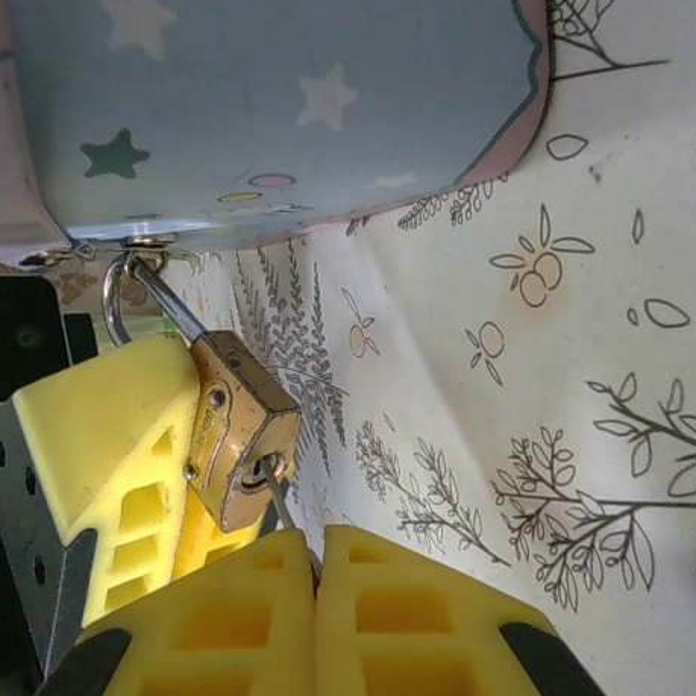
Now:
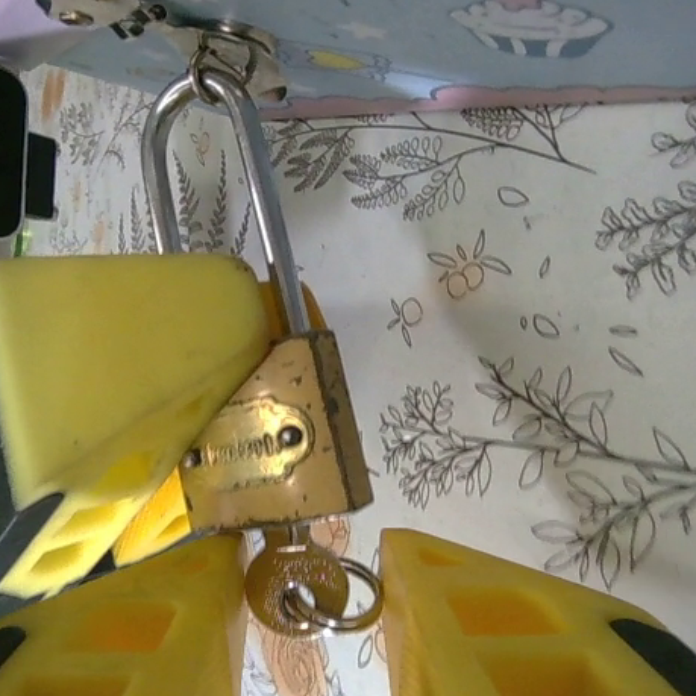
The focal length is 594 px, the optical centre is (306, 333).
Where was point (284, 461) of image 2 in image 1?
moved
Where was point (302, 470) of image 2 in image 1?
moved
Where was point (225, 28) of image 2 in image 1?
moved
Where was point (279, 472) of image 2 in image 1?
moved
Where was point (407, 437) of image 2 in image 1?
[529, 509]
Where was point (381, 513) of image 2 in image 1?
hidden
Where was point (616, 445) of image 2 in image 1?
out of view
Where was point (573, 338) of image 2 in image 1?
out of view
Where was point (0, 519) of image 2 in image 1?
moved
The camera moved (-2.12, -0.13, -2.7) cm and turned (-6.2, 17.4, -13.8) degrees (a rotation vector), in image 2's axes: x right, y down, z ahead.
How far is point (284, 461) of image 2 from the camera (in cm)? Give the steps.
Match in image 1: it moved, so can't triangulate
Depth ≈ 8.1 cm
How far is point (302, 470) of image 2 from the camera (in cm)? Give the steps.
Match in image 1: it moved, so can't triangulate
Depth ≈ 8.0 cm
